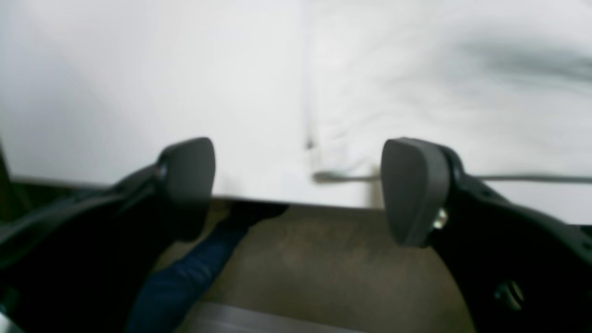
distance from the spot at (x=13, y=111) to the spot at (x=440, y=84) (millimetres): 299
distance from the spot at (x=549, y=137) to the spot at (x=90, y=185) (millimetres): 307
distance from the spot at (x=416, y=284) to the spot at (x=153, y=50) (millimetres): 1180
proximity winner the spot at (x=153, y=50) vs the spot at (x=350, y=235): spot at (x=153, y=50)
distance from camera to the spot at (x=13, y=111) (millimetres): 189
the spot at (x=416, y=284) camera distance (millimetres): 1032
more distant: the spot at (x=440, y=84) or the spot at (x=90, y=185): spot at (x=90, y=185)
